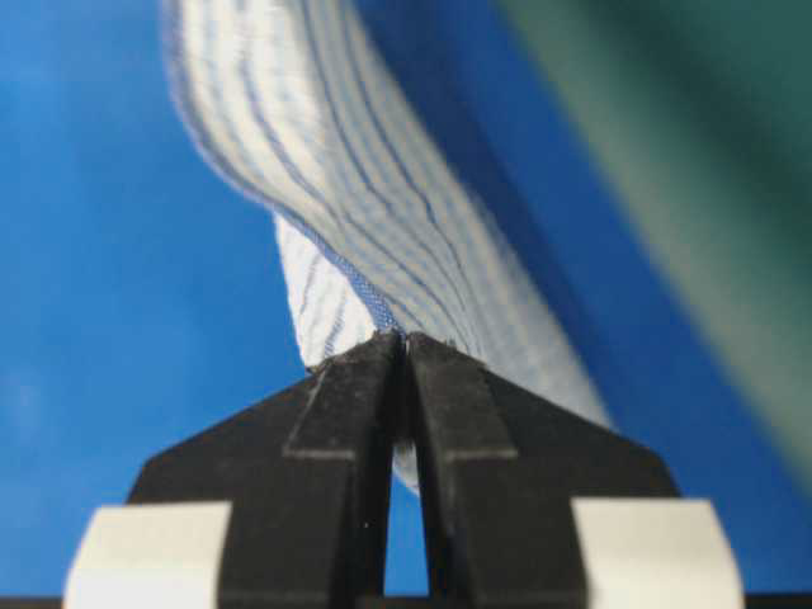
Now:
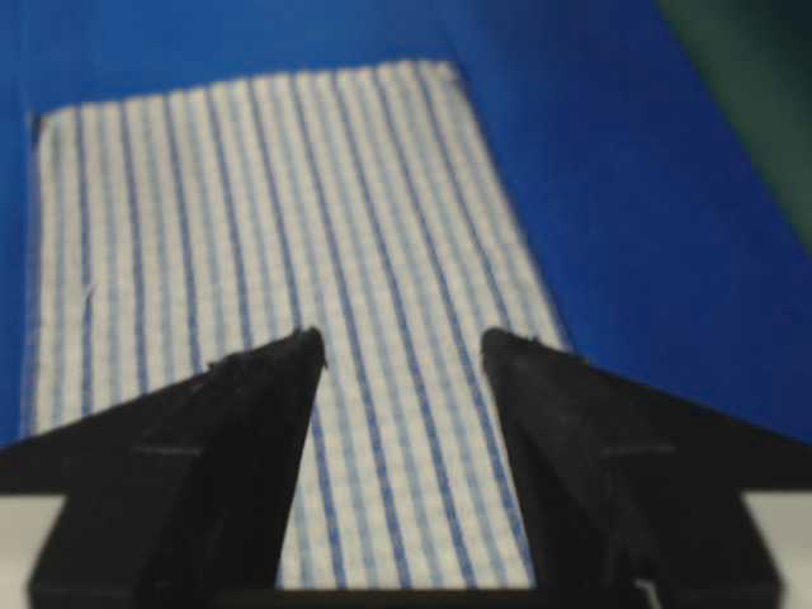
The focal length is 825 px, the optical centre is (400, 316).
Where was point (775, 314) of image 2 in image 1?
[567, 251]
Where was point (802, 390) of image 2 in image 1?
[592, 327]
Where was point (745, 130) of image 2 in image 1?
[535, 49]
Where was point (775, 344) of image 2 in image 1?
[567, 283]
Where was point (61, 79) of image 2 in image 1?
out of view
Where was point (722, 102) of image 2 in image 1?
[512, 19]
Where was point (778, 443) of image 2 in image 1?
on the gripper
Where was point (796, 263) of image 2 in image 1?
[586, 193]
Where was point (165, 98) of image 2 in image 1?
out of view
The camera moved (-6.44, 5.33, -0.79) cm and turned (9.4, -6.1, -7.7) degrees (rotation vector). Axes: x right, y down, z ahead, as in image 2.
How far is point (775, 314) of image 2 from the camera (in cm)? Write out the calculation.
Same point in image 1: (567, 251)
Lens distortion: small
With the camera's turn undone = (567, 251) rotated by (-9.4, 6.1, 7.7) degrees = (660, 416)
Disparity in x = 660 - 775 = -115 px
Pixels from centre = 660 - 400 = 260 px
Depth = (focal length * move right - pixels from centre * move ahead) / disparity = (825 * (-6.44) - 260 * (-0.79)) / (-115) = (-5313 - (-205.4)) / (-115) = -5107.6 / (-115) = 44.4 cm
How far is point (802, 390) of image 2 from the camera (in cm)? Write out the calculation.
Same point in image 1: (592, 327)
Lens distortion: small
With the camera's turn undone = (592, 327) rotated by (-9.4, 6.1, 7.7) degrees = (679, 499)
Disparity in x = 679 - 802 = -123 px
Pixels from centre = 679 - 400 = 279 px
Depth = (focal length * move right - pixels from centre * move ahead) / disparity = (825 * (-6.44) - 279 * (-0.79)) / (-123) = (-5313 - (-220.41)) / (-123) = -5092.59 / (-123) = 41.4 cm
